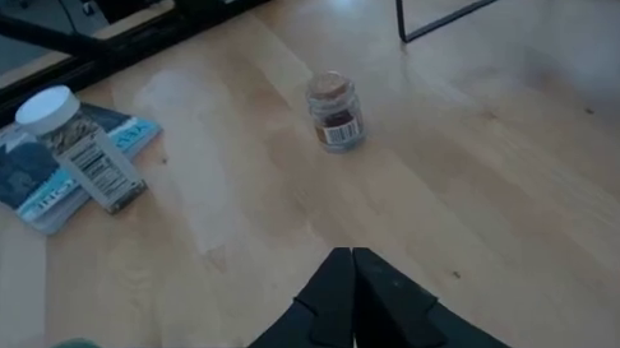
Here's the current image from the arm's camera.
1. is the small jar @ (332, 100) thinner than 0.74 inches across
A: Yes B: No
B: No
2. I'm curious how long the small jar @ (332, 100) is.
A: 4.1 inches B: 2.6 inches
B: 2.6 inches
